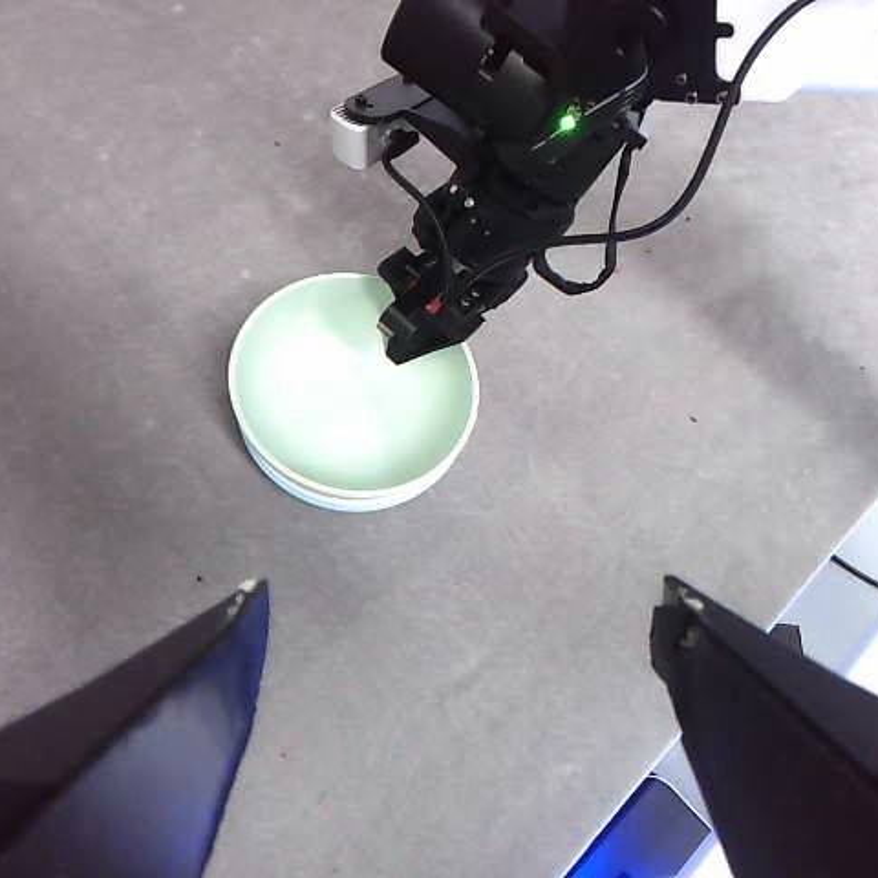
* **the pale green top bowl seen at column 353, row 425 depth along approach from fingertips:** 394 millimetres
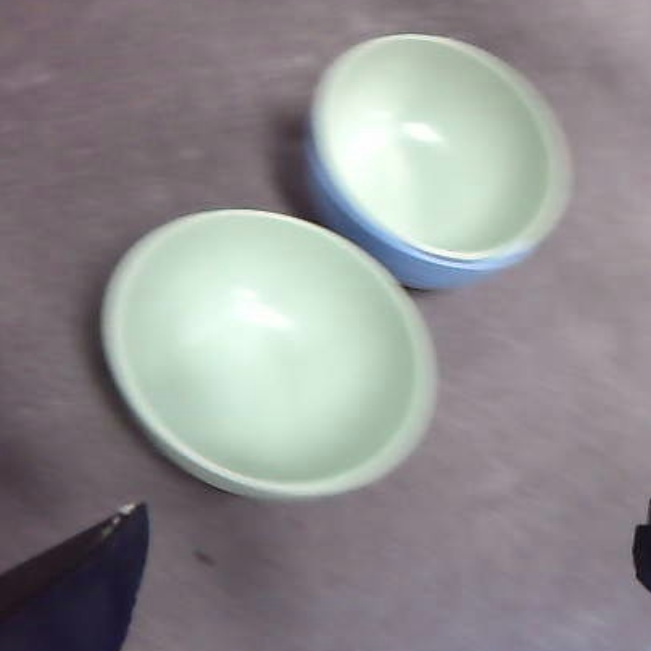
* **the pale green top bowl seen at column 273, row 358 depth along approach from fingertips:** 230 millimetres
